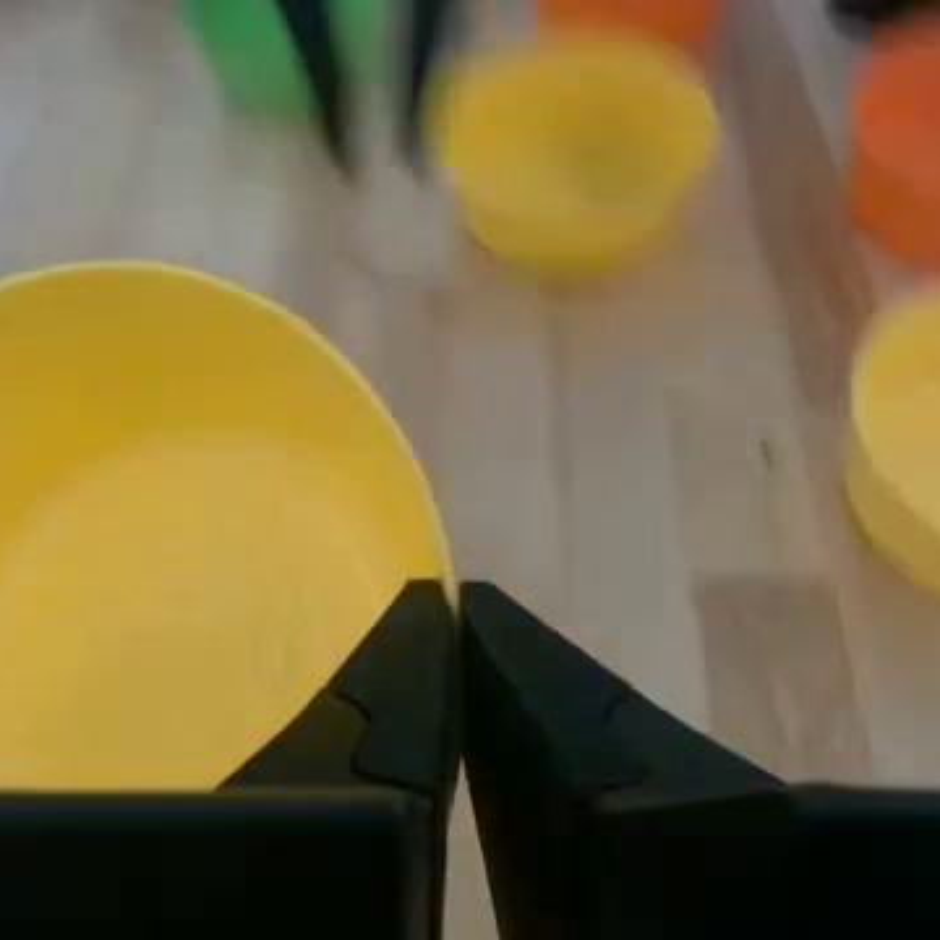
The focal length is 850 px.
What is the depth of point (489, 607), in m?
0.096
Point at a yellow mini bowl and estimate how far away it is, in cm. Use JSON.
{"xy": [575, 121], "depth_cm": 40.2}
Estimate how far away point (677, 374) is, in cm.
33.9
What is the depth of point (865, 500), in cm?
28.1
